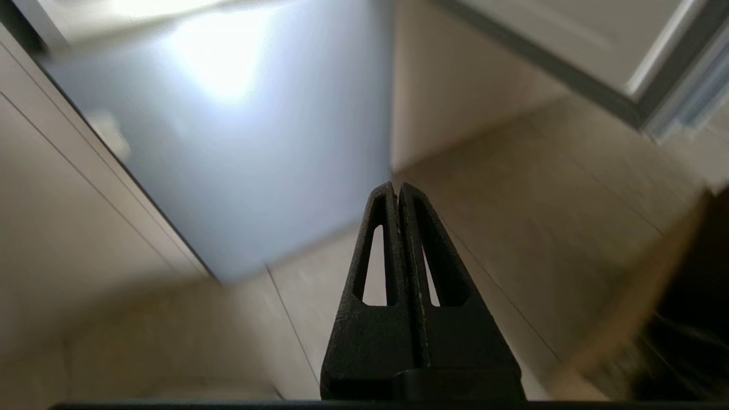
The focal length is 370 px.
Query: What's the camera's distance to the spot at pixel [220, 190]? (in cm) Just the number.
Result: 88.0
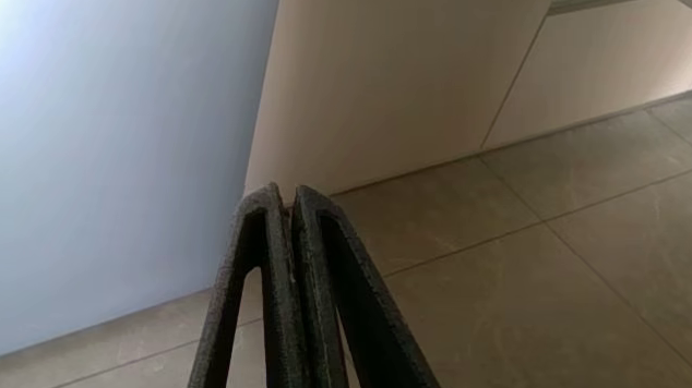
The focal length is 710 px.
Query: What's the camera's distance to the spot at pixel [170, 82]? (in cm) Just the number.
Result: 87.3
